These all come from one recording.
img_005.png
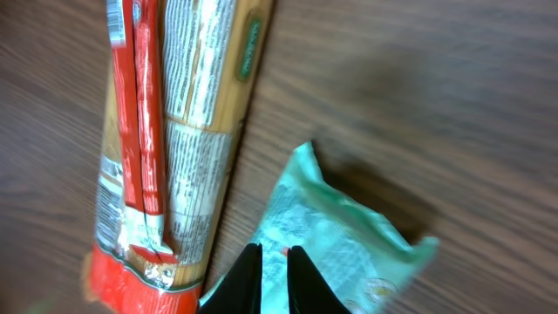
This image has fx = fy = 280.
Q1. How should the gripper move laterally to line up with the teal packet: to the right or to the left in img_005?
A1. right

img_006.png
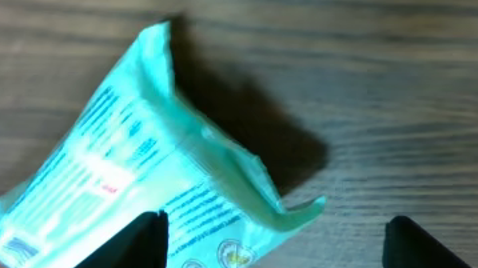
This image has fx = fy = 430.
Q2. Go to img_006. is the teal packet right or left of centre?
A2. left

